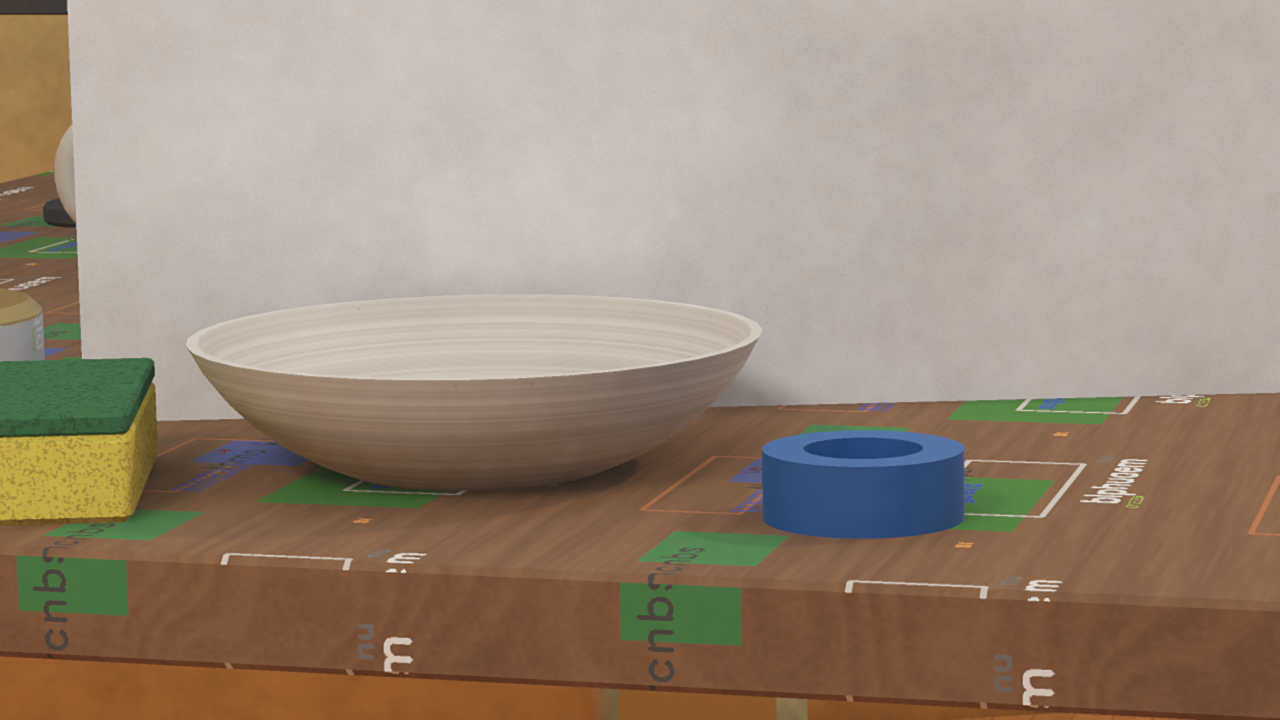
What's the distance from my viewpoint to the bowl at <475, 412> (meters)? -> 0.94 metres
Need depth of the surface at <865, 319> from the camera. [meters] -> 1.12 metres
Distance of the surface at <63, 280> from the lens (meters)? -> 1.45 metres
